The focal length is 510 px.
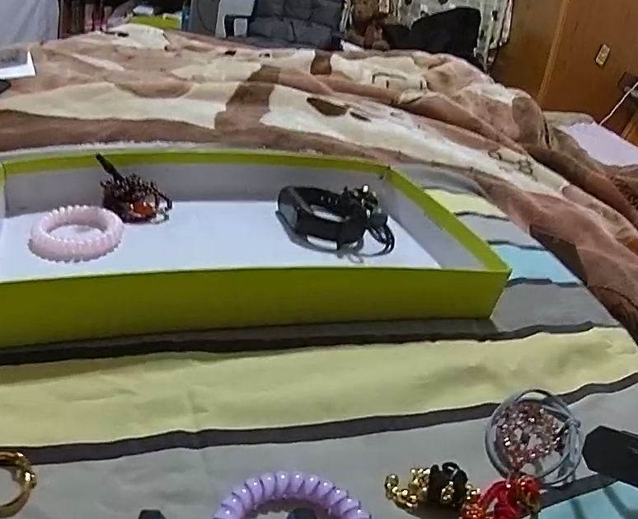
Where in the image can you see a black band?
(326,216)

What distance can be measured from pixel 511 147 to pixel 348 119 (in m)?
0.456

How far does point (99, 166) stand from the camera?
0.302 metres

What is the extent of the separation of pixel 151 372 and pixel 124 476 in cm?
5.0

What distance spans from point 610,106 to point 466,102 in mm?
1014

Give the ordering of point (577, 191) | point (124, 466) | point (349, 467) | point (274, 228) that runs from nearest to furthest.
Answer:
point (124, 466), point (349, 467), point (274, 228), point (577, 191)

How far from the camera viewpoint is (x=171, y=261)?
0.846 feet

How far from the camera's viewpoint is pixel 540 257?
398mm

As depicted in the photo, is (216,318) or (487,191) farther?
(487,191)

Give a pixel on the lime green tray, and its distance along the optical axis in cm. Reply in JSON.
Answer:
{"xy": [231, 314], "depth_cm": 21.6}

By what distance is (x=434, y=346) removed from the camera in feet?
0.809

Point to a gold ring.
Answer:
[1, 482]

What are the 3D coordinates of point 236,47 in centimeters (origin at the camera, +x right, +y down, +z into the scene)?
(-22.1, -67.5, 148.1)

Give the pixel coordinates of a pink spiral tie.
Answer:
[77,232]

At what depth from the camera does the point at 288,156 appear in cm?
35.7

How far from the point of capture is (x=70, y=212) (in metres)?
0.275

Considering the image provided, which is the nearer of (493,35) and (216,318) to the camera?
(216,318)

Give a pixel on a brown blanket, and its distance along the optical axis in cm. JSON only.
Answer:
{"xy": [313, 100], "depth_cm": 92.5}

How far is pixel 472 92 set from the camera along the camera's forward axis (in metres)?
1.319

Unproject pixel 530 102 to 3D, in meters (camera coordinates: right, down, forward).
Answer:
(0.620, -0.484, 1.349)

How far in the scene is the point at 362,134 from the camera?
83.1cm

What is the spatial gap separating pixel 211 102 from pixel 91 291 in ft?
2.391
